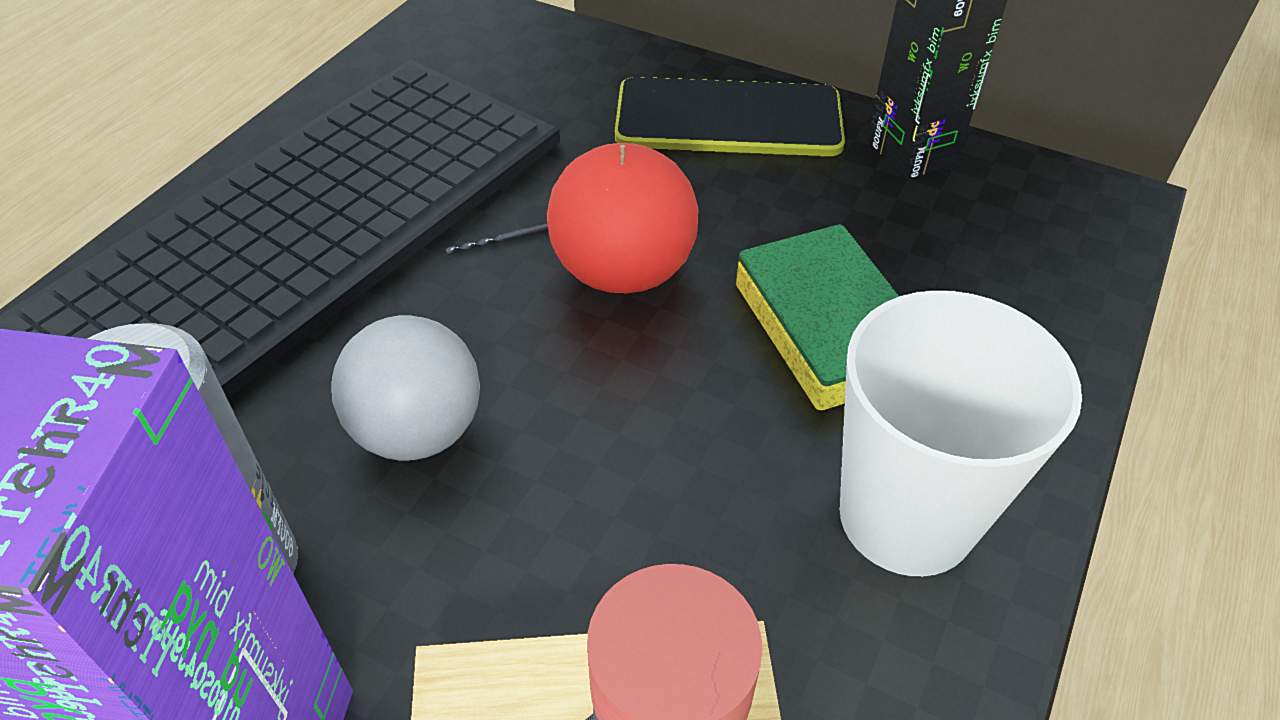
true distance the spot at (186, 351) to the sponge at (813, 303): 298 millimetres.
closer to camera (the phone at (730, 116) vs the spot at (1271, 504)): The phone at (730, 116).
the sponge at (813, 303) distance from viewpoint: 511 millimetres.
lens-to-spot at (300, 382) distance: 508 millimetres.
the cup at (951, 405) distance to camera: 443 millimetres.
